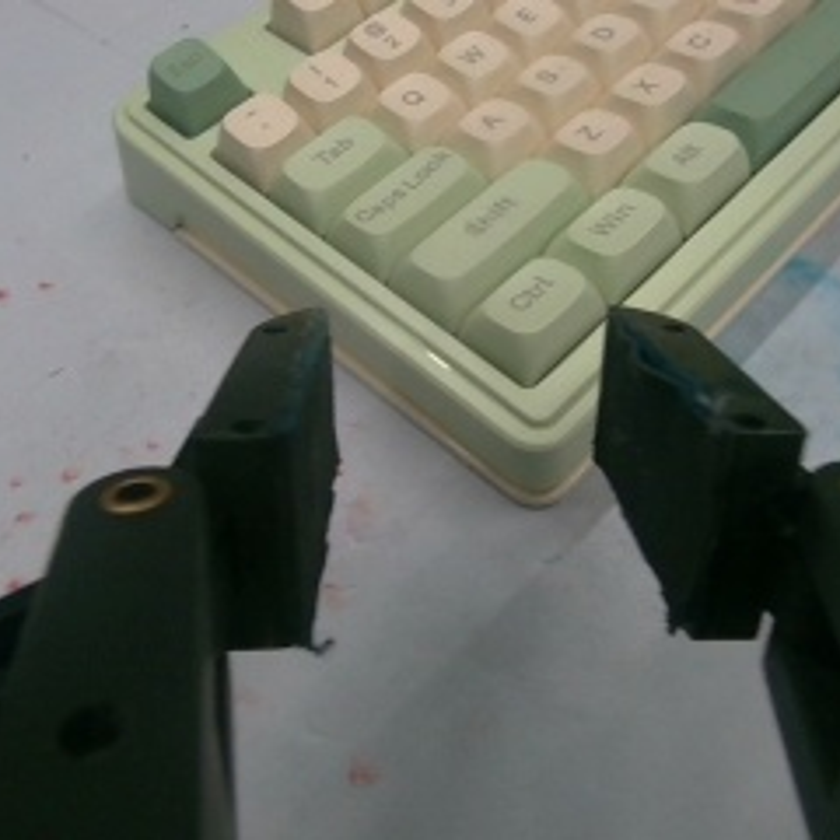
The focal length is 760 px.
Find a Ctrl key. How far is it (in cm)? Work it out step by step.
Location: (544, 309)
Edges: (492, 361), (579, 274)
Apparent size = sqrt((579 - 492)^2 + (361 - 274)^2) = 123 px
Physical size ≈ 2.2 cm
Distance = focal length * physical size / apparent size = 760 * 2.2 / 123 = 13.6 cm
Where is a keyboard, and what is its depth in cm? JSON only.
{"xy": [460, 169], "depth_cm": 15.4}
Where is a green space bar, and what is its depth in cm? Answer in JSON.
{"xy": [785, 85], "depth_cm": 15.8}
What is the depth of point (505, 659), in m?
0.132
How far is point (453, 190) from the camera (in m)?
0.153
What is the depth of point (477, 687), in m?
0.130
